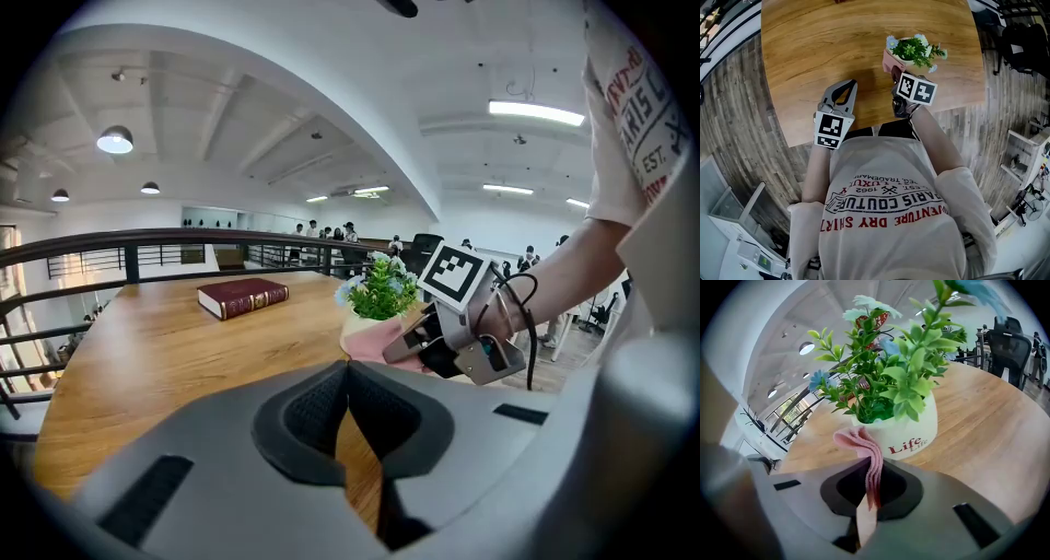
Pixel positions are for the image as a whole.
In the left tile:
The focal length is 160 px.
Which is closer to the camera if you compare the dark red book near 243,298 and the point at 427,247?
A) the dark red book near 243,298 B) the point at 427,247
A
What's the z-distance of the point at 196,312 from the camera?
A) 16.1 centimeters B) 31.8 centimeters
B
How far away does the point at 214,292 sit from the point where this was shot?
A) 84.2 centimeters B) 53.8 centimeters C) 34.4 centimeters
C
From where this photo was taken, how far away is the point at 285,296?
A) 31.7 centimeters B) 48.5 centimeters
B
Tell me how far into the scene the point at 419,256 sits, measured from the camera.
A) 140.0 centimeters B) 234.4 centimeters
A
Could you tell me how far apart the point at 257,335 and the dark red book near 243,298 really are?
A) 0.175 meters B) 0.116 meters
B
